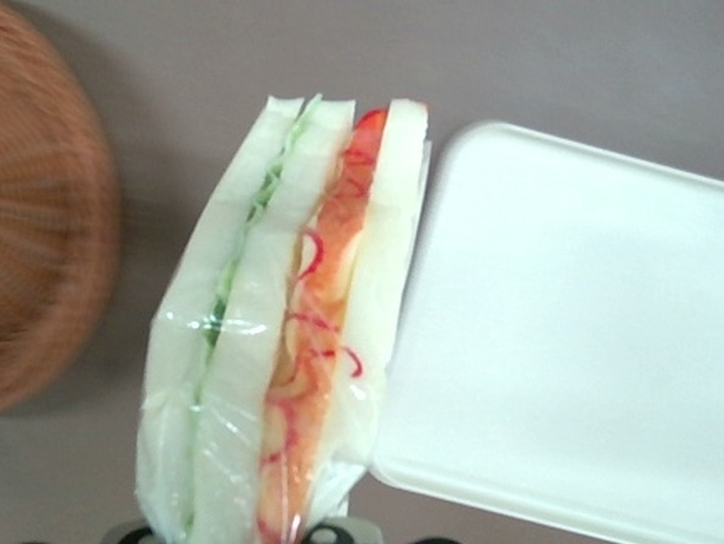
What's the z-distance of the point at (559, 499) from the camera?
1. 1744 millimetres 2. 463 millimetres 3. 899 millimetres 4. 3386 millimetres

2

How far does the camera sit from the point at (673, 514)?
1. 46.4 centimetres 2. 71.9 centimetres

1

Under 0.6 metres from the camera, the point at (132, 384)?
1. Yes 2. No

1

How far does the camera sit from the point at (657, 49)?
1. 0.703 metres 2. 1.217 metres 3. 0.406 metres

3

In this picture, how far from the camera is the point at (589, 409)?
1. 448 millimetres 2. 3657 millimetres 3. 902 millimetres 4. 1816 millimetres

1

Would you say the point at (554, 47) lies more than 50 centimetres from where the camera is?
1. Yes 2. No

2

